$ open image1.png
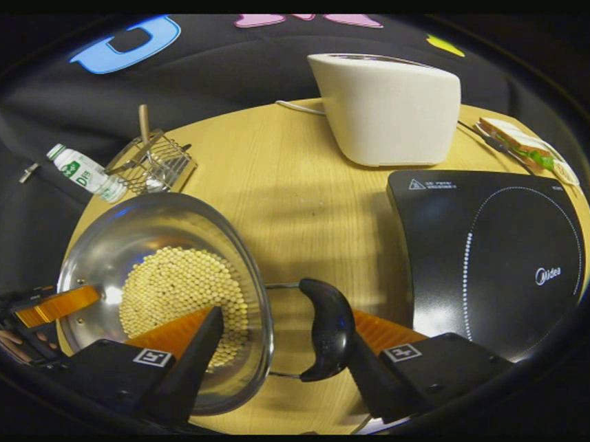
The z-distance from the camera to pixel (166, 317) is 16cm.
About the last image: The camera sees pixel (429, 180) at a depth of 16cm.
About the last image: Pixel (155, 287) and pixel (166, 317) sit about 4cm from each other.
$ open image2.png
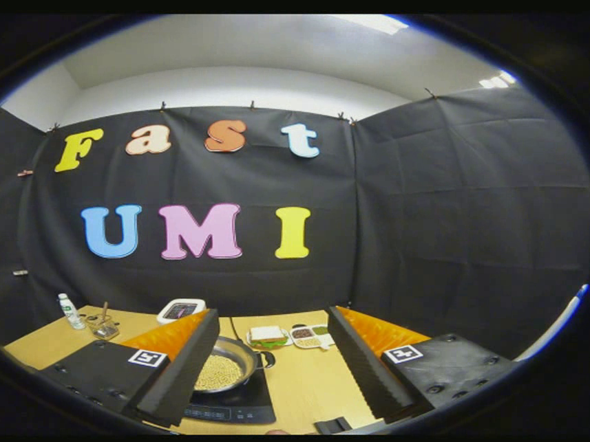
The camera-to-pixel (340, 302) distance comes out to 98cm.
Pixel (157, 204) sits 74cm from the camera.
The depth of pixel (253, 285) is 84cm.
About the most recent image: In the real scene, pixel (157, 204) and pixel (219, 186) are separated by 29cm, point to point.
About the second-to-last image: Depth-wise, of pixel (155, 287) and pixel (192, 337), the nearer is pixel (192, 337).
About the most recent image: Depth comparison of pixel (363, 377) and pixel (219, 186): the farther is pixel (219, 186).
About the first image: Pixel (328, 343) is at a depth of 9cm.
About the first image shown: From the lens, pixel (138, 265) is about 19cm away.
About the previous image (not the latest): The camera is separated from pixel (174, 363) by 6cm.
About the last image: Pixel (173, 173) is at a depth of 77cm.
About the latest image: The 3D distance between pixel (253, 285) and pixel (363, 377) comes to 83cm.
